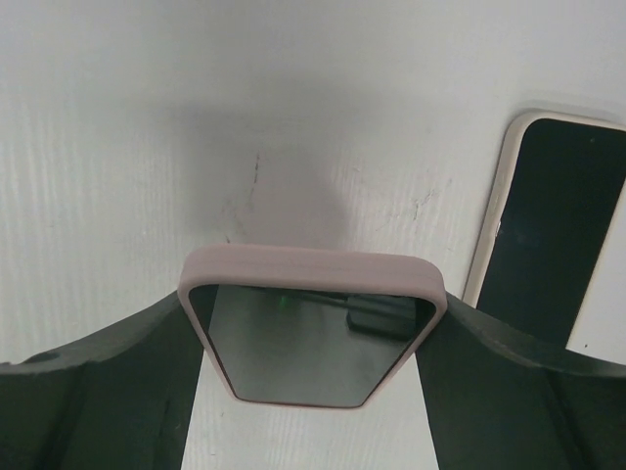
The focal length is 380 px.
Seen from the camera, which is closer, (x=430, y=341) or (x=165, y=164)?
(x=430, y=341)

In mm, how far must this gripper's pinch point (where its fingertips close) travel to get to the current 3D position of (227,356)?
41

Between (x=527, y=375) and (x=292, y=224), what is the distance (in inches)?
5.88

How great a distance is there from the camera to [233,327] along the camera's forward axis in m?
0.12

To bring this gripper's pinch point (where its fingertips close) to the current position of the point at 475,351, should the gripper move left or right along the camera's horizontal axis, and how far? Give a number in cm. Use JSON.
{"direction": "right", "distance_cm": 3.8}

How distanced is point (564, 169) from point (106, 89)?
238 millimetres

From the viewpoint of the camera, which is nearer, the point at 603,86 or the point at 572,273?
the point at 603,86

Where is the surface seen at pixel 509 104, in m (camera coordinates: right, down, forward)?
(0.104, -0.073, 0.202)

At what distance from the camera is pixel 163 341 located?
3.88 inches

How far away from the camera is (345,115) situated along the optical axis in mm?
191

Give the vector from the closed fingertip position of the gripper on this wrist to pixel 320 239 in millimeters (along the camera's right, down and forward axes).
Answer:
(5, -18, 59)

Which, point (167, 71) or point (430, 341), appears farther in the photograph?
point (167, 71)

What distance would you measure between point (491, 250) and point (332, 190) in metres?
0.10

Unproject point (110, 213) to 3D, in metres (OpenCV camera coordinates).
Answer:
(-0.100, -0.013, 0.186)

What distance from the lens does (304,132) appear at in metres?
0.19

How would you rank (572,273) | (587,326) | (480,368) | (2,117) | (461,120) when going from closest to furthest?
(480,368)
(2,117)
(461,120)
(572,273)
(587,326)

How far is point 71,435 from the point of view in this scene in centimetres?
6.3

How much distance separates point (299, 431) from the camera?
9.63 inches

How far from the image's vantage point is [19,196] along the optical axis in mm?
177

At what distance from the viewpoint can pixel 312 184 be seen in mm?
198

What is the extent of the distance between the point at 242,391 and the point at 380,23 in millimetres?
184

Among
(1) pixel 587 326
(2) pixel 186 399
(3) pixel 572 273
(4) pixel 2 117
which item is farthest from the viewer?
(1) pixel 587 326

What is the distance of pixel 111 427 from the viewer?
74 mm

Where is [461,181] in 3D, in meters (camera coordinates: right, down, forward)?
(0.082, -0.033, 0.211)

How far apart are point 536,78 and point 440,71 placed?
5.5cm

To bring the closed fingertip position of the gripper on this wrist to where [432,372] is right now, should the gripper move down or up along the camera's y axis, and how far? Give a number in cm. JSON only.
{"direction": "down", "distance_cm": 2.3}

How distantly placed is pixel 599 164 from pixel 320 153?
157mm
